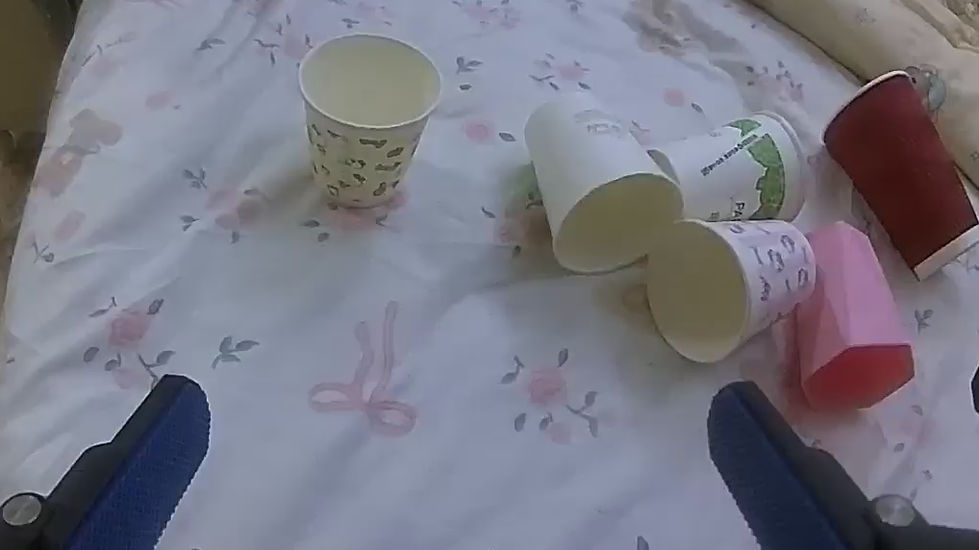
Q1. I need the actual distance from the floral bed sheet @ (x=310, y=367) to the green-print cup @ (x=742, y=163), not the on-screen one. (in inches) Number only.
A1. 9.4

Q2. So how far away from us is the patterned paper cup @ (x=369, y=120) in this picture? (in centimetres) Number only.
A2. 27.0

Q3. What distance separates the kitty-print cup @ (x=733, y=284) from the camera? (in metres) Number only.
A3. 0.242

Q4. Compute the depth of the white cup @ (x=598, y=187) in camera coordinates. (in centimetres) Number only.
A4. 26.1

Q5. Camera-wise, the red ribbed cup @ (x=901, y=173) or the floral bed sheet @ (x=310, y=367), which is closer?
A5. floral bed sheet

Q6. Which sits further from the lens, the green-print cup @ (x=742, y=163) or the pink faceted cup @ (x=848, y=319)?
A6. green-print cup

